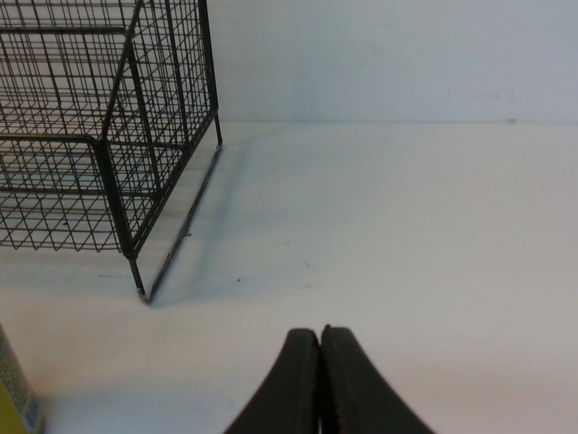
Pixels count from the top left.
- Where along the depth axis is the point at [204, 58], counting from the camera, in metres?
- 0.505 metres or so.
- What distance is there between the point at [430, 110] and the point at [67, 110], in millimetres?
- 390 millimetres or so.
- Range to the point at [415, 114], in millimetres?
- Looks like 580 millimetres.
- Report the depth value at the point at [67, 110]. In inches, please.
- I'd say 23.8 inches.
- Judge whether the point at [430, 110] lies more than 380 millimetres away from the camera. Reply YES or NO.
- YES.
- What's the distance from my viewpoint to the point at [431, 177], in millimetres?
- Roughly 493 millimetres.
